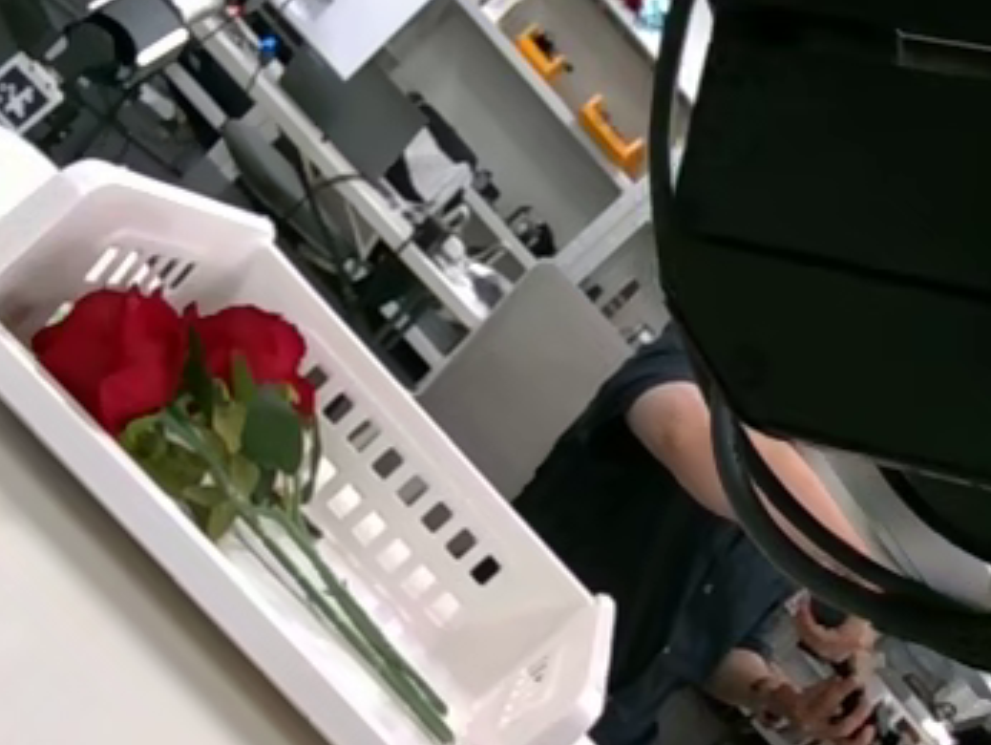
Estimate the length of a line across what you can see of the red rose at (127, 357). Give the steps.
True span: about 6.4 cm
Endpoints: (77, 302), (168, 401)
Span in pixels = sqrt((168 - 77)^2 + (401 - 302)^2) = 134 px
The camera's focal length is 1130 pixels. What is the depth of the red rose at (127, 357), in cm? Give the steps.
Distance from the camera = focal length * true span / span in pixels = 1130 * 6.4 / 134 = 54.0 cm
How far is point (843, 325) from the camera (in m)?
0.13
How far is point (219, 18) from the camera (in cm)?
200.4
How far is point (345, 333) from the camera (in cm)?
76.6
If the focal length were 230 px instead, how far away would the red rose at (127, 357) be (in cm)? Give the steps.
Distance from the camera = focal length * true span / span in pixels = 230 * 6.4 / 134 = 11.0 cm
